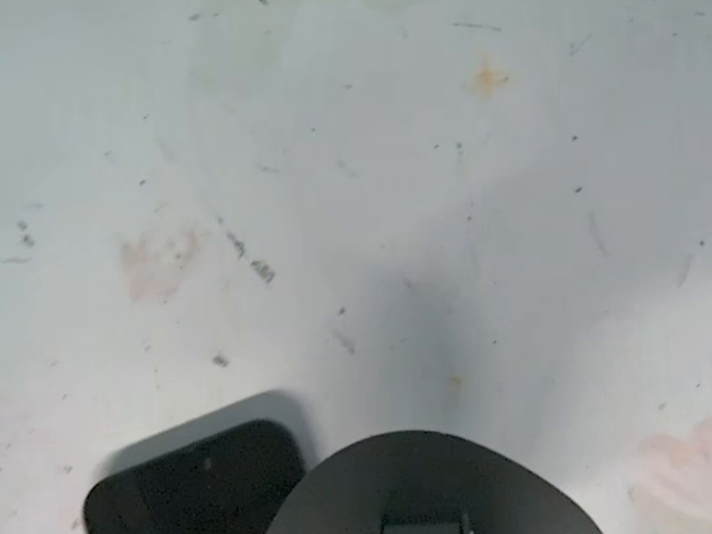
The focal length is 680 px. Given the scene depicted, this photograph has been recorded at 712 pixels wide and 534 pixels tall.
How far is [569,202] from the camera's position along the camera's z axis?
24.5 cm

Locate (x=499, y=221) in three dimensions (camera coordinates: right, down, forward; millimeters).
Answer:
(52, -13, 245)

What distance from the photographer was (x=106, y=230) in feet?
0.830

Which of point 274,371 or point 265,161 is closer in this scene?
point 274,371

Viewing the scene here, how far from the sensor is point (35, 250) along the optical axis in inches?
9.95

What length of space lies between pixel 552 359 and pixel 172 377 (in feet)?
0.429

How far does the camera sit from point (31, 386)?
9.45 inches

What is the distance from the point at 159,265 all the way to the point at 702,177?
19.5 centimetres

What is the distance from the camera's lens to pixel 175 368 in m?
0.238

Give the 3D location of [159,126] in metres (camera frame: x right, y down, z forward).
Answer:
(-0.067, -0.043, 0.262)

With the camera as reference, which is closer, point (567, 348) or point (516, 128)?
point (567, 348)

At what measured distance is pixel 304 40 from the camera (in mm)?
268

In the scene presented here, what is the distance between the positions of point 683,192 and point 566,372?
7.5 cm

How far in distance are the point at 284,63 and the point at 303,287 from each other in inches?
3.03

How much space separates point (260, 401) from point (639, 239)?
14.4cm

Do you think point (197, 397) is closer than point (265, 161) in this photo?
Yes

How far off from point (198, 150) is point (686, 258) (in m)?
0.176

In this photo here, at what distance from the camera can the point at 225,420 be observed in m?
0.232

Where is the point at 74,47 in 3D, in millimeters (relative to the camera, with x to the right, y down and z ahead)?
(-97, -68, 272)

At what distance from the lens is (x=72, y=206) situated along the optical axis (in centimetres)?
25.6

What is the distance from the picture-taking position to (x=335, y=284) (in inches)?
9.55
